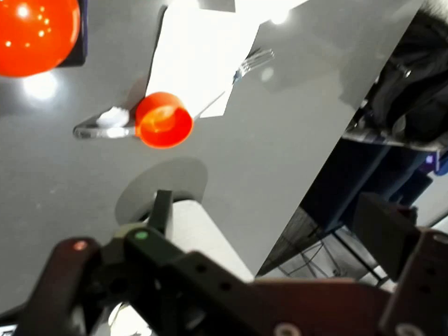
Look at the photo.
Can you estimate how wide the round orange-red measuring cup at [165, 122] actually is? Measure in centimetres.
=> 7.2 centimetres
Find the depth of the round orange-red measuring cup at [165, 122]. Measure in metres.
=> 0.466 metres
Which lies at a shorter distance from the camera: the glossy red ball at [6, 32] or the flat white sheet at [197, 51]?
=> the glossy red ball
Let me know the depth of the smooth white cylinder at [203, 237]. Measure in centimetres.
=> 60.8 centimetres
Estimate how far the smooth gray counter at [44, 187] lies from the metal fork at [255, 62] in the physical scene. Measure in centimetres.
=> 35.0 centimetres
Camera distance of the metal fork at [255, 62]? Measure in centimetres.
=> 51.8 centimetres
